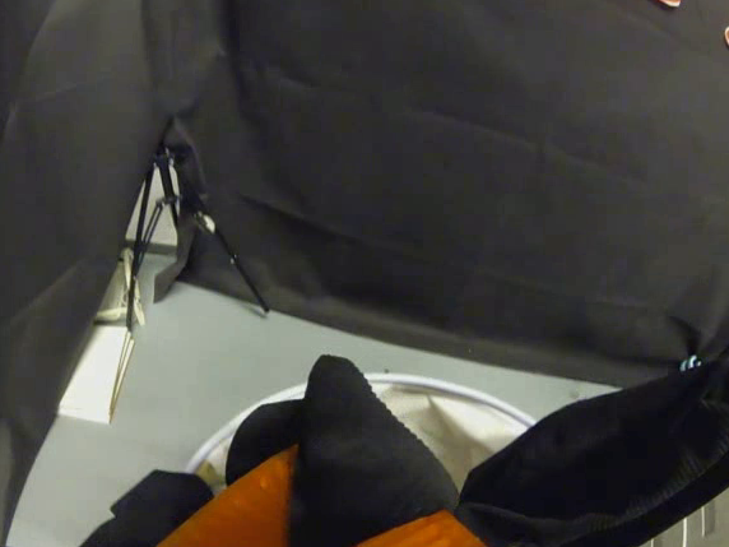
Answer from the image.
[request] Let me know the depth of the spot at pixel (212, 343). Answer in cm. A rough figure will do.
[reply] 94 centimeters.
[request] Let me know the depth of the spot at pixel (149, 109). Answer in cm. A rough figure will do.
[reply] 66 centimeters.
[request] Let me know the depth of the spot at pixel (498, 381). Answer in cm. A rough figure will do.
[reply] 107 centimeters.
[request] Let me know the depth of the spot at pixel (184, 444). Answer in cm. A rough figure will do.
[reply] 74 centimeters.
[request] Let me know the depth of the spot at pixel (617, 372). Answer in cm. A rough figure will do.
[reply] 110 centimeters.
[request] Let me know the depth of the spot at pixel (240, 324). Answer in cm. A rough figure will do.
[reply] 100 centimeters.
